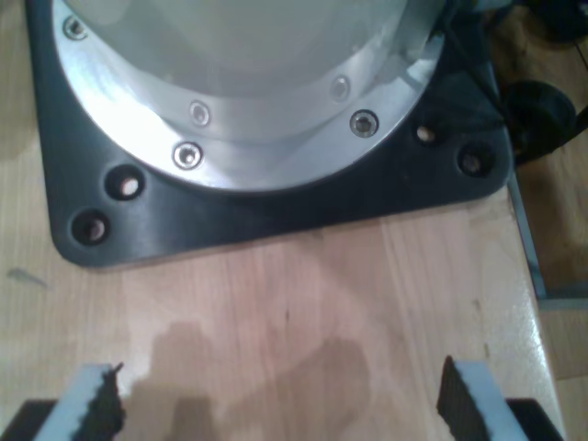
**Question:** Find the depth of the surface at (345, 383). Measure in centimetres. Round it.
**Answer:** I'd estimate 17cm.

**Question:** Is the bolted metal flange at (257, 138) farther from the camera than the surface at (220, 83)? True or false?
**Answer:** true

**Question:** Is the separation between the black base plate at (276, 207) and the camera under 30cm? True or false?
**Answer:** true

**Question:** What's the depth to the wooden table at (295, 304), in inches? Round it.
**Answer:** Around 7in.

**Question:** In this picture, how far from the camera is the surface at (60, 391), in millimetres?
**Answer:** The surface at (60, 391) sits about 174mm away.

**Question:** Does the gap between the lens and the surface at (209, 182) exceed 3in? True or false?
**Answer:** true

